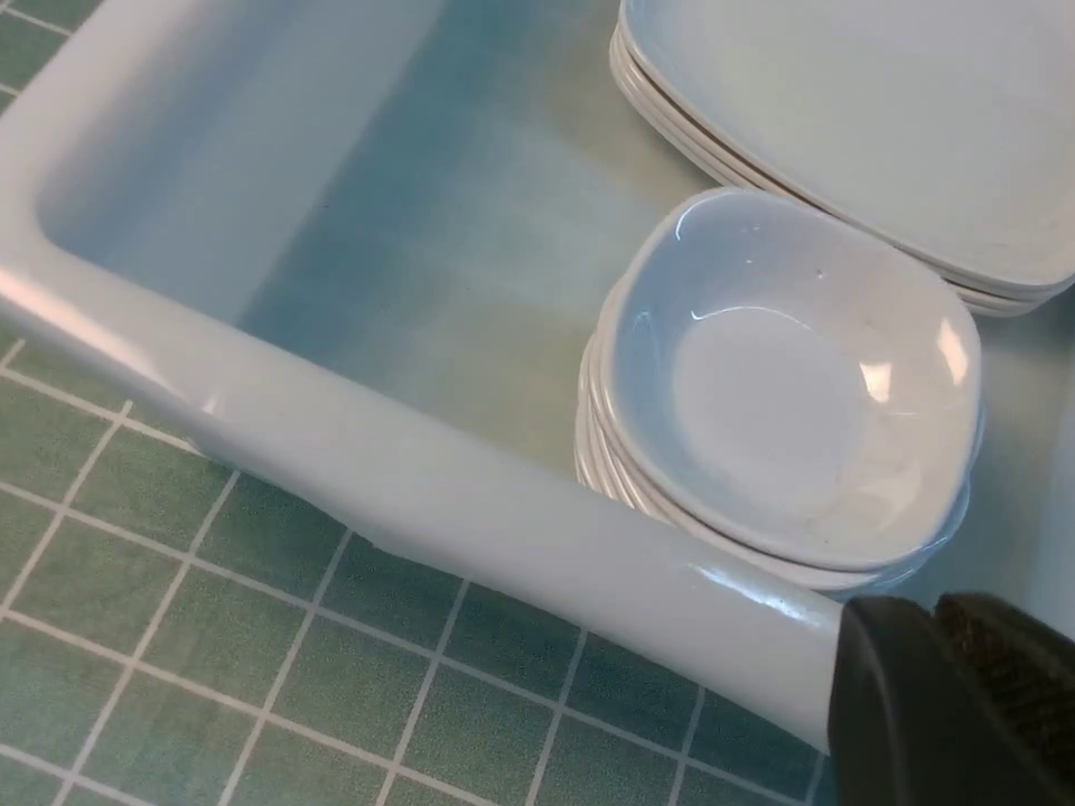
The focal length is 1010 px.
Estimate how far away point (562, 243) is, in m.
0.447
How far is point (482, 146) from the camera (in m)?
0.462
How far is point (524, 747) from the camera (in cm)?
35.5
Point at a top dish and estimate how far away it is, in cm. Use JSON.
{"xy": [783, 382], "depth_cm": 36.1}
